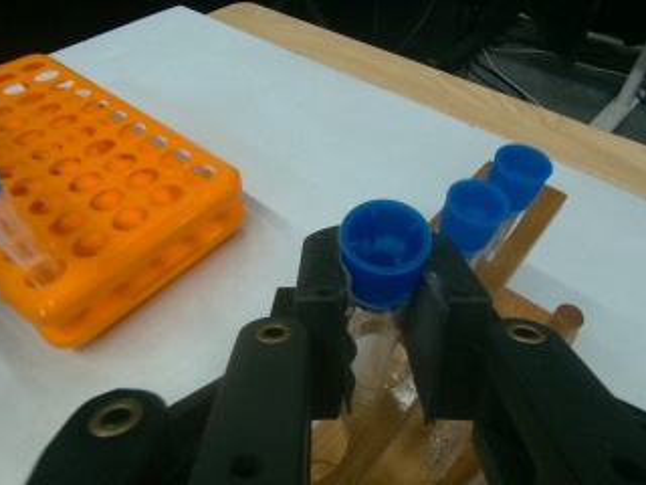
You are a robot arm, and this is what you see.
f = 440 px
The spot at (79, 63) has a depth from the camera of forty-four centimetres.
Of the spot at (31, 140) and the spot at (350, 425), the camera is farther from the spot at (31, 140).
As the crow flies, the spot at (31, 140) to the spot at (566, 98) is one hundred sixty-eight centimetres.
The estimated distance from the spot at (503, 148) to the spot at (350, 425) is nine centimetres.
